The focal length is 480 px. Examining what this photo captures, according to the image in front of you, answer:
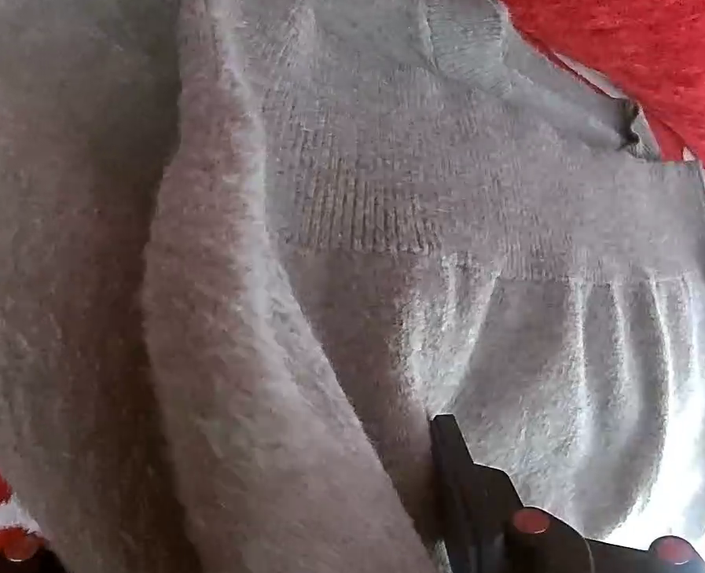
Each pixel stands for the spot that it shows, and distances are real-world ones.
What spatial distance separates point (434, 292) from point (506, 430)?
54mm

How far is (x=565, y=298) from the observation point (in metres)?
0.196

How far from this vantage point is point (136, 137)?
0.424ft

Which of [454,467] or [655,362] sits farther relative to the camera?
[655,362]

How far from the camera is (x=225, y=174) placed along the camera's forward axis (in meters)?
0.105

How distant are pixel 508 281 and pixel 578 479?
0.296 feet

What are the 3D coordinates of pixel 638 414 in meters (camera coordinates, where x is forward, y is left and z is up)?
(0.207, -0.145, -0.064)

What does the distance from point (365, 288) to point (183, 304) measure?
0.067m

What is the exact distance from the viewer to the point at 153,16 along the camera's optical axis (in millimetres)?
132

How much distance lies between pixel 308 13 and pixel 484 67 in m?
0.087

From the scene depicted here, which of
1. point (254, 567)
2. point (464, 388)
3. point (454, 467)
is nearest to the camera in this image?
point (254, 567)

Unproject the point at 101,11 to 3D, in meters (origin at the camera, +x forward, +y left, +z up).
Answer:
(0.127, 0.083, 0.093)

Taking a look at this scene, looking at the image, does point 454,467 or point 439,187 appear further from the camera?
point 439,187

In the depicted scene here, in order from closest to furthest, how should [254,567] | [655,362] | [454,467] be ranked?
[254,567] < [454,467] < [655,362]

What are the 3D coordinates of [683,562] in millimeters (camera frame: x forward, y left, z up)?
(60, -58, -47)

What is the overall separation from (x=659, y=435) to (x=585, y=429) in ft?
0.245

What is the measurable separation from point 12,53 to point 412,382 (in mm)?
161

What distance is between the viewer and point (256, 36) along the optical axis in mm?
144

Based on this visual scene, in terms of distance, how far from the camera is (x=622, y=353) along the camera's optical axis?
0.213 m

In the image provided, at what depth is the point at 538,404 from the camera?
0.538 ft

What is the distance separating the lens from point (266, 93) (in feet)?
0.479

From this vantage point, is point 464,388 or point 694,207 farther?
point 694,207

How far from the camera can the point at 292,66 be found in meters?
0.155
